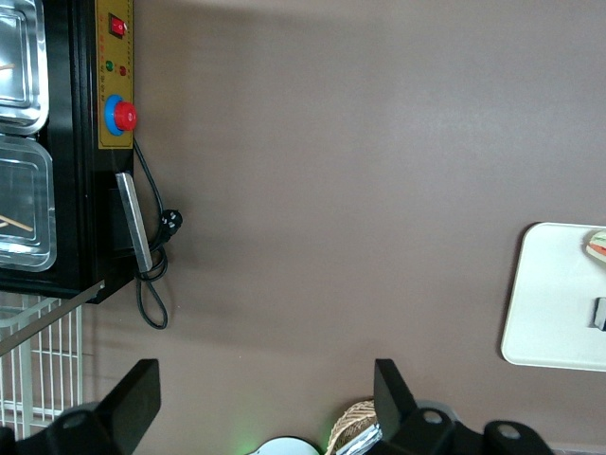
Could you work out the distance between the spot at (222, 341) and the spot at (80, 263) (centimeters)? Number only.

27.7

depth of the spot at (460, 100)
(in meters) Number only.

0.544

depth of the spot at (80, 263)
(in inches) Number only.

18.8

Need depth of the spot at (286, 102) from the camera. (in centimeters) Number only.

55.8

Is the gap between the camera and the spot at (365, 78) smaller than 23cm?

No

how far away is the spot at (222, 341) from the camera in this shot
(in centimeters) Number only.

65.4

